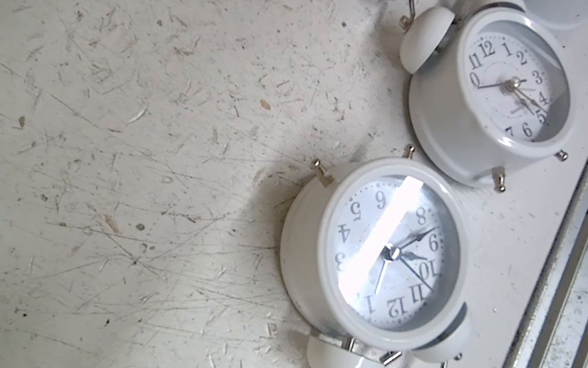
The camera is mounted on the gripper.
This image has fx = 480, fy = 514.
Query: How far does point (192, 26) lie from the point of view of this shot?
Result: ~24.7 centimetres.
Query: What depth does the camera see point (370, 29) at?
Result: ~28.1 centimetres.
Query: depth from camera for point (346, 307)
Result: ~19.8 centimetres.
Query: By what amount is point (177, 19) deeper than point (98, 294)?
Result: ~3.4 centimetres.
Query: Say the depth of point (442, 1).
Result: ~29.7 centimetres.
